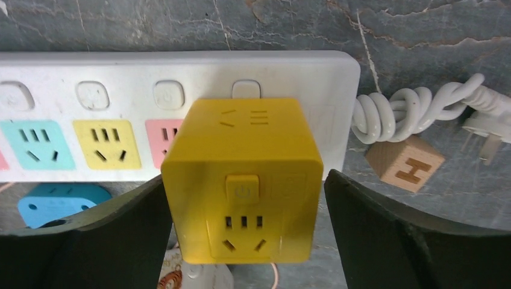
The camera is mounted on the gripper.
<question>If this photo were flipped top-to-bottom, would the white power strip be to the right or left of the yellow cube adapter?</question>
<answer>Left.</answer>
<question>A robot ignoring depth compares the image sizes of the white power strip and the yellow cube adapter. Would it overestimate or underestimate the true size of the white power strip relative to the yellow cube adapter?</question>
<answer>Underestimate.</answer>
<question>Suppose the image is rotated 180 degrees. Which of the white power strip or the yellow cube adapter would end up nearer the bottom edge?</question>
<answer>The white power strip.</answer>
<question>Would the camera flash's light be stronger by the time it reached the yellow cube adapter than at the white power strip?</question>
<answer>Yes.</answer>
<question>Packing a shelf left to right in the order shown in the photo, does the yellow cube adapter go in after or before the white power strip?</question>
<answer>After.</answer>
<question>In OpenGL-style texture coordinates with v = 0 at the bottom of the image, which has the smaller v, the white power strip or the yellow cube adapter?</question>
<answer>The yellow cube adapter.</answer>
